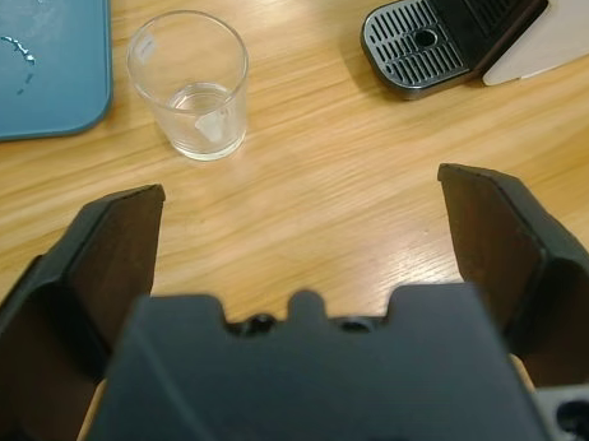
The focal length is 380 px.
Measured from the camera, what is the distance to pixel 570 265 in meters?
0.072

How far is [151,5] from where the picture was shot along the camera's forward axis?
329mm

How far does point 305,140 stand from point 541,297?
253 mm

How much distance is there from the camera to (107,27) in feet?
1.009

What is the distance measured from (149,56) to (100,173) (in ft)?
0.327

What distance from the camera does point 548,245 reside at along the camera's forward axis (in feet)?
0.246

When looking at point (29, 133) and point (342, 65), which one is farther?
point (342, 65)

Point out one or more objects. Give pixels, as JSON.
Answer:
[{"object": "upright clear glass", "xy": [188, 83]}]

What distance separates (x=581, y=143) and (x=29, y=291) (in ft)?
1.380

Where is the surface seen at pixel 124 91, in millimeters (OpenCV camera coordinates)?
(-139, -106, 308)

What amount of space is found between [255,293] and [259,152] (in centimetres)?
11.3

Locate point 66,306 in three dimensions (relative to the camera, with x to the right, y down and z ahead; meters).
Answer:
(-0.046, 0.017, 0.076)

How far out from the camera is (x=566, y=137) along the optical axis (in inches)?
13.43

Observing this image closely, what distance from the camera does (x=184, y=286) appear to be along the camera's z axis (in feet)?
0.911

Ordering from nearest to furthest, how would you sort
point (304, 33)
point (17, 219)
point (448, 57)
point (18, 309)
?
point (18, 309)
point (17, 219)
point (448, 57)
point (304, 33)

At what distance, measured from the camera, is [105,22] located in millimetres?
311

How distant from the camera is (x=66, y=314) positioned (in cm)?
7.7

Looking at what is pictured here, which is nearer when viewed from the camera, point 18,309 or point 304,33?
point 18,309
